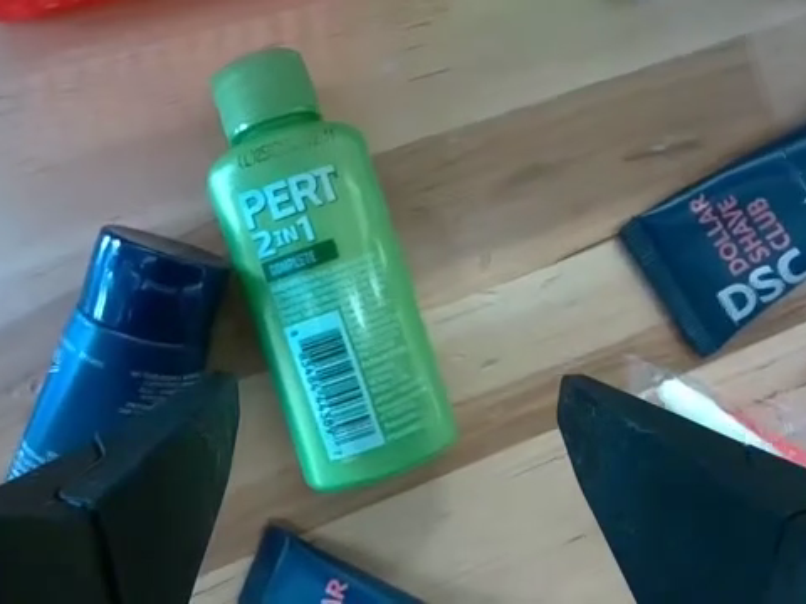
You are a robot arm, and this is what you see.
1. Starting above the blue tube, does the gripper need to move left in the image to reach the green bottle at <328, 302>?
no
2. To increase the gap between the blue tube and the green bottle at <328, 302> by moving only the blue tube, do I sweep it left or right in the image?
left
